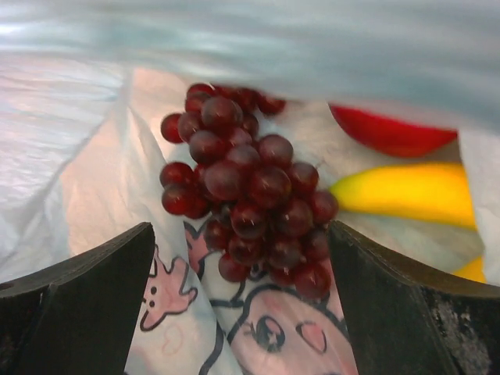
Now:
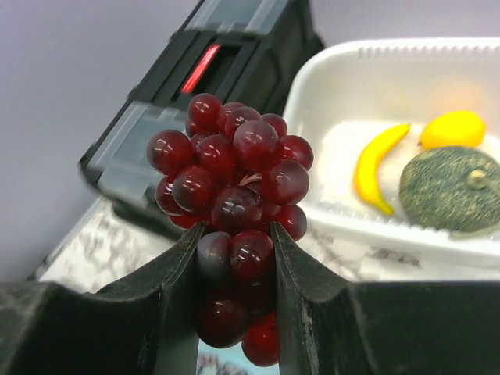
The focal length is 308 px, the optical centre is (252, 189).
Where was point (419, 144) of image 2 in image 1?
out of view
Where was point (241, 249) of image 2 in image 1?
moved
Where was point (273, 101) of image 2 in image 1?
out of view
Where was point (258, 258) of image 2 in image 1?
moved
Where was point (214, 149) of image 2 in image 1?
moved
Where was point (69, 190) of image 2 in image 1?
out of view
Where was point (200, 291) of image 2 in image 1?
on the gripper
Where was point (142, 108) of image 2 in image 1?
out of view
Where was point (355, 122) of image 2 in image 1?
out of view
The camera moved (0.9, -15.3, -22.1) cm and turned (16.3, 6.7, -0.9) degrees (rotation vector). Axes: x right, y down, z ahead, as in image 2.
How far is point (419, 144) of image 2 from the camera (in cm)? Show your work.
Match in image 1: out of view, so can't triangulate
Estimated depth ≈ 47.2 cm
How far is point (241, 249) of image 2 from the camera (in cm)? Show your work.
Match in image 1: it moved, so can't triangulate
Estimated depth ≈ 11.1 cm
